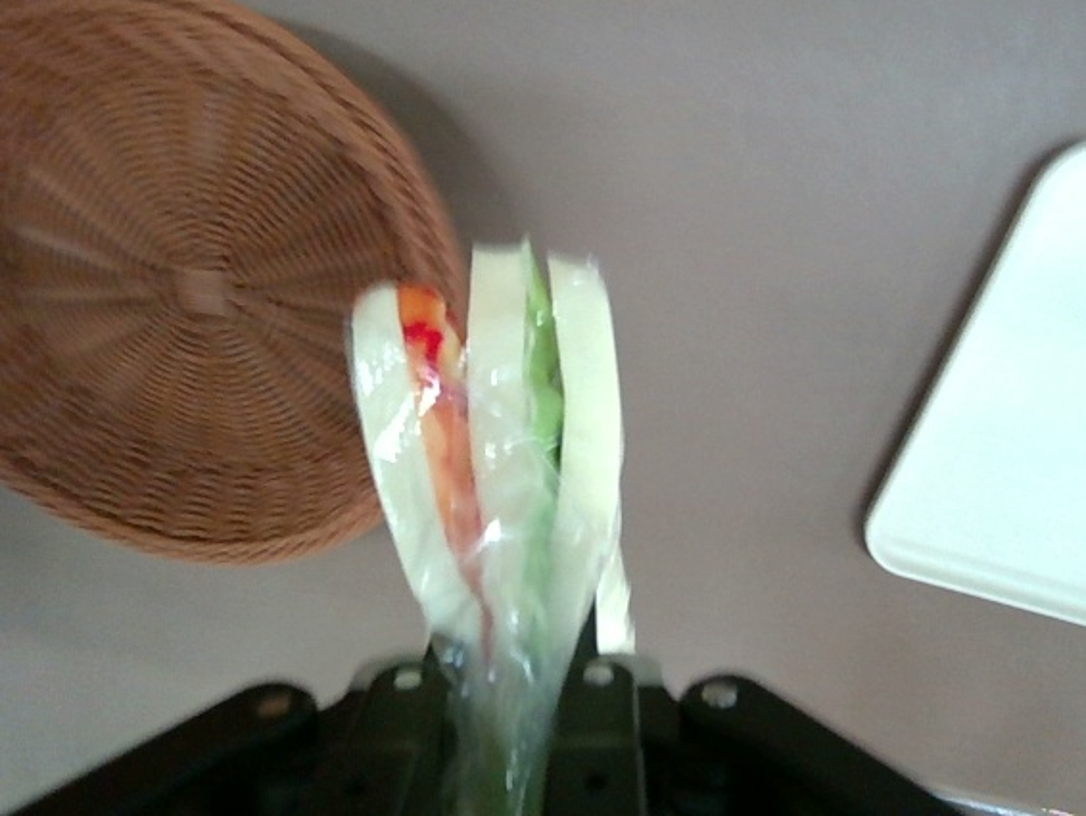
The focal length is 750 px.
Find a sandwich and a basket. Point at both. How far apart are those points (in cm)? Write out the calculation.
Sandwich: at (505, 471), depth ≈ 13.0 cm
Basket: at (183, 262), depth ≈ 38.9 cm
Offset in the image plane ≈ 22.2 cm
Depth offset = 38.9 - 13.0 = 25.9 cm
Total distance = √(offset in the image plane² + depth offset²) = √(22.2² + 25.9²) = 34.1 cm
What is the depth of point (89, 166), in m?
0.373
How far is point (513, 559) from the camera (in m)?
0.127
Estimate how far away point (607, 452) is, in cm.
13.2
